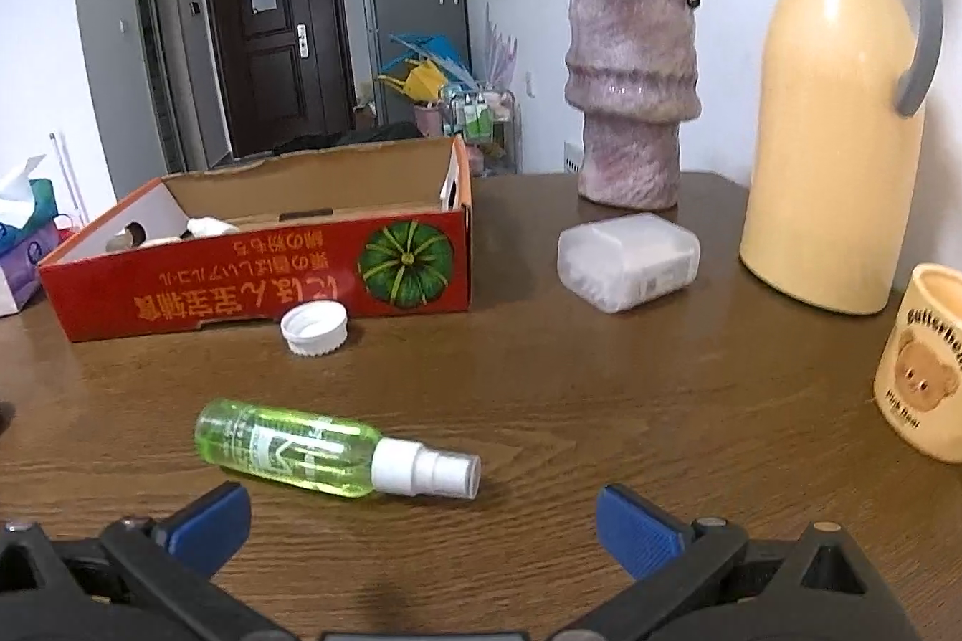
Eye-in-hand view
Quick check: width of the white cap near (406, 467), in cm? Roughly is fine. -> 2 cm
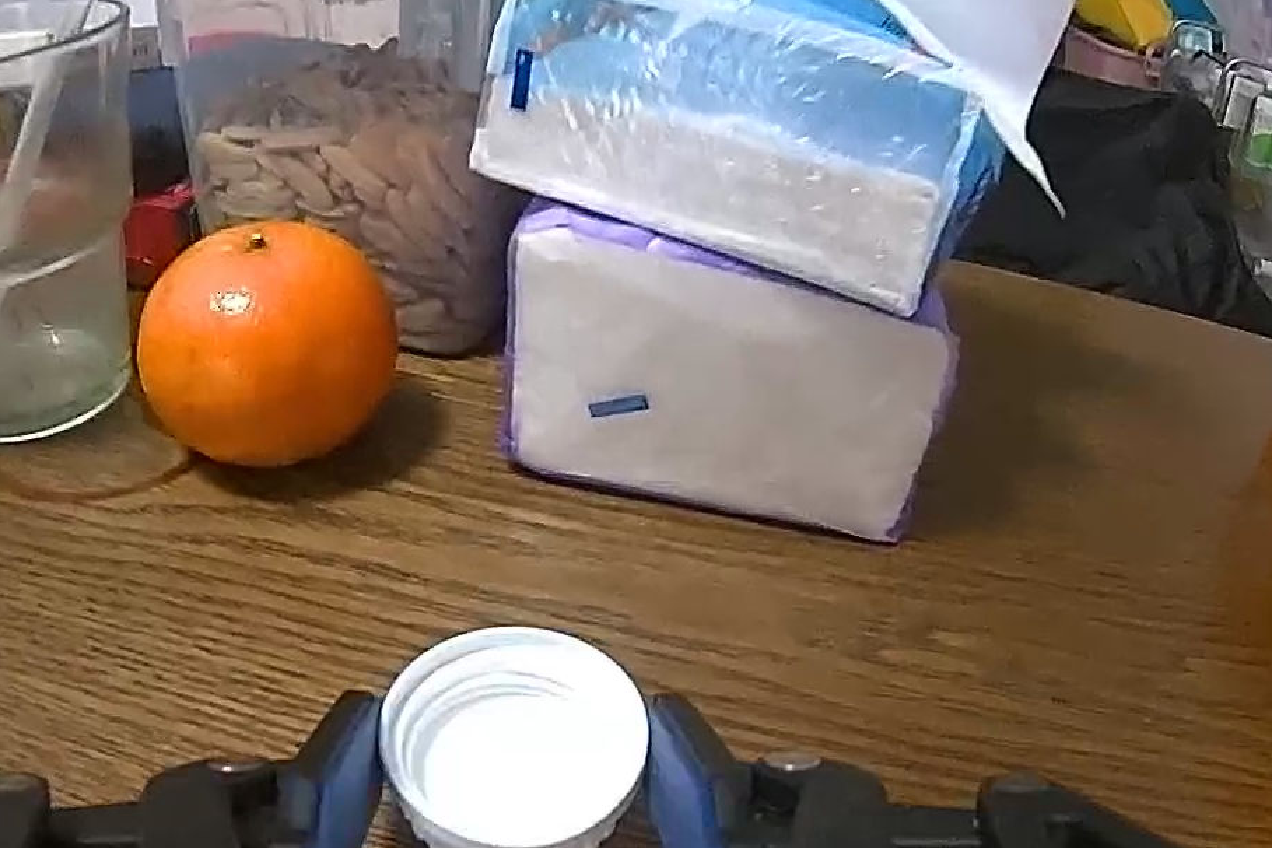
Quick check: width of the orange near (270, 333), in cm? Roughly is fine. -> 6 cm
